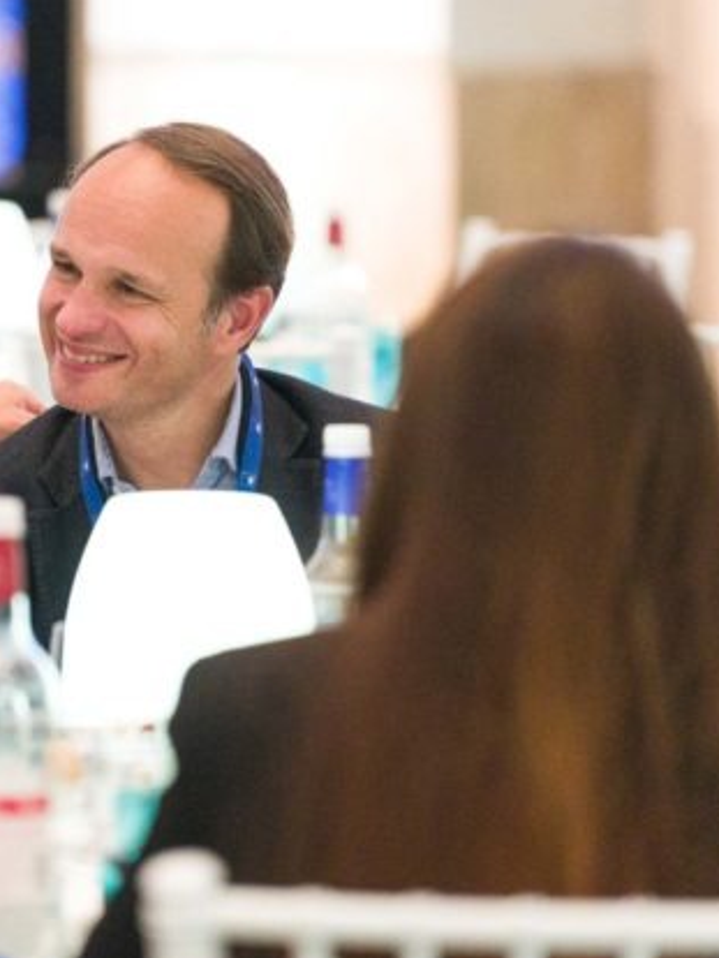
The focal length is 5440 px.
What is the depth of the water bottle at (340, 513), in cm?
429.9
